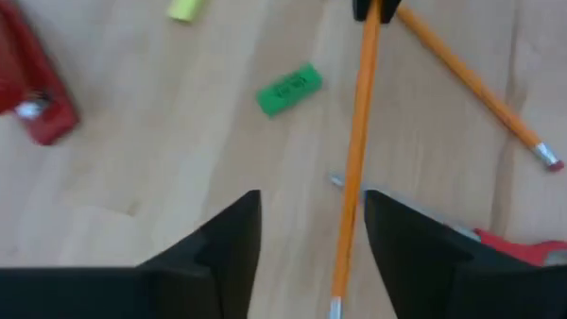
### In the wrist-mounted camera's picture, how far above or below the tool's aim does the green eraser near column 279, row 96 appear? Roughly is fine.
up: 16 millimetres

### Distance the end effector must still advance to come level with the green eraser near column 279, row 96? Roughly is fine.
129 millimetres

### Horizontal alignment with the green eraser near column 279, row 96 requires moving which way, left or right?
left

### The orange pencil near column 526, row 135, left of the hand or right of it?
right

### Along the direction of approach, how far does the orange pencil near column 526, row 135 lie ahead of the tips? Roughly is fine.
93 millimetres

